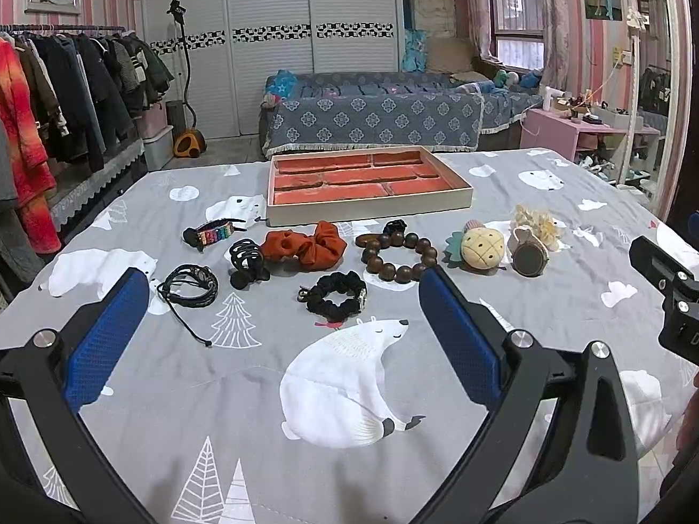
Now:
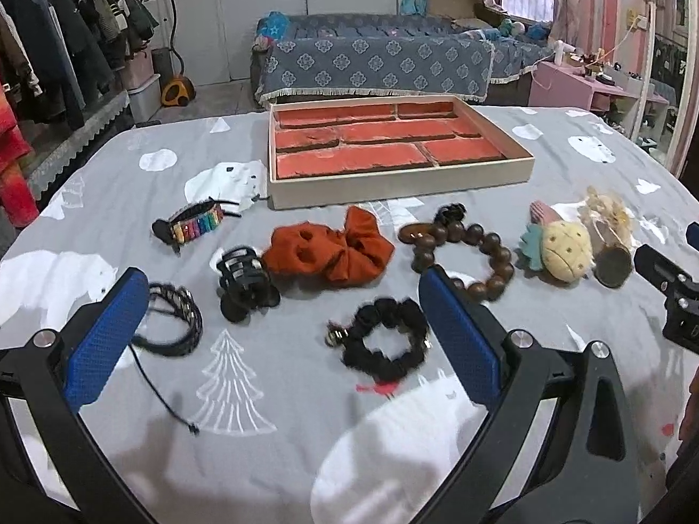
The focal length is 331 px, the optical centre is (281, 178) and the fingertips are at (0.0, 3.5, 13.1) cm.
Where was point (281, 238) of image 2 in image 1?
[272, 236]
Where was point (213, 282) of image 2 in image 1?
[226, 266]
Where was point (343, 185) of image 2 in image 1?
[320, 209]
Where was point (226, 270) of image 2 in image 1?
[234, 252]
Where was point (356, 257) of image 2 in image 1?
[320, 249]
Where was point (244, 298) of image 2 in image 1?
[246, 270]
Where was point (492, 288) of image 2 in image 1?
[417, 271]
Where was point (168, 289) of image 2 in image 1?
[196, 268]
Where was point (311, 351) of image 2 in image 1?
[288, 304]
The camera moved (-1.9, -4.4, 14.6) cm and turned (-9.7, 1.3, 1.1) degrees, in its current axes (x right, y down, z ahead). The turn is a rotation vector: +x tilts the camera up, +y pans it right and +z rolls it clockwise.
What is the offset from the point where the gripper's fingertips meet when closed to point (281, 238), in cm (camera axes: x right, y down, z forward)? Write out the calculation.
Match in image 1: (272, 236)
Lens distortion: small
With the camera's turn undone = (272, 236) rotated by (9.7, -1.3, -1.1) degrees = (265, 180)
Shift in y = 180 - 238 = -58 px
Pixels from centre = 180 - 178 = 2 px
Depth = (focal length * move down - pixels from centre * move ahead) / shift = (331 * (-4.4) - 2 * 14.6) / (-58) = (-1456.4 - 29.2) / (-58) = -1485.6 / (-58) = 25.6 cm
Right of the camera = (x - centre x) * depth / focal length = (281 - 281) * 25.6 / 331 = 0.0 cm
Down from the camera = (y - centre y) * depth / focal length = (238 - 178) * 25.6 / 331 = 4.6 cm
Offset = (right, down, depth) - fingertips = (0.0, 4.6, 25.6) - (0.0, 3.5, 13.1) = (0.0, 1.1, 12.5) cm
Is that point where the fingertips would close? no
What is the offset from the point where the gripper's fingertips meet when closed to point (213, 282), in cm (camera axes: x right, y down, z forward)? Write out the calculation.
Match in image 1: (226, 266)
Lens distortion: small
With the camera's turn undone = (226, 266) rotated by (9.7, -1.3, -1.1) degrees = (221, 209)
Shift in y = 209 - 282 = -73 px
Pixels from centre = 209 - 178 = 31 px
Depth = (focal length * move down - pixels from centre * move ahead) / shift = (331 * (-4.4) - 31 * 14.6) / (-73) = (-1456.4 - 452.6) / (-73) = -1909 / (-73) = 26.2 cm
Right of the camera: about -5.7 cm
Down from the camera: about 8.7 cm
Offset = (right, down, depth) - fingertips = (-5.7, 8.7, 26.2) - (0.0, 3.5, 13.1) = (-5.7, 5.2, 13.1) cm
Is that point where the fingertips would close? no
